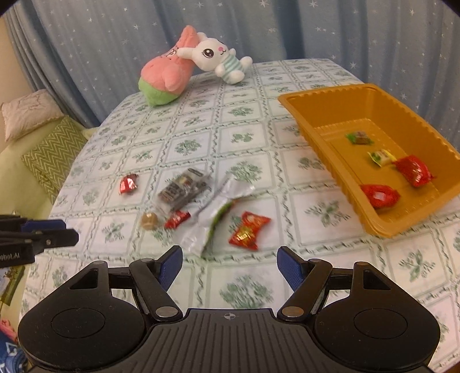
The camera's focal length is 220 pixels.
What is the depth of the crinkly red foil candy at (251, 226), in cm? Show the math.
Physical span ≈ 4.2 cm
Edge pixels: (241, 247), (257, 214)
Span in pixels = √((257 − 241)² + (247 − 214)²) = 37 px
Distance from the camera = focal length × physical span ÷ span in pixels = 220 × 4.2 ÷ 37 = 25.0 cm
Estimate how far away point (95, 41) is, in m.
0.70
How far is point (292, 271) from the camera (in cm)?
10.7
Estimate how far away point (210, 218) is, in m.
0.25
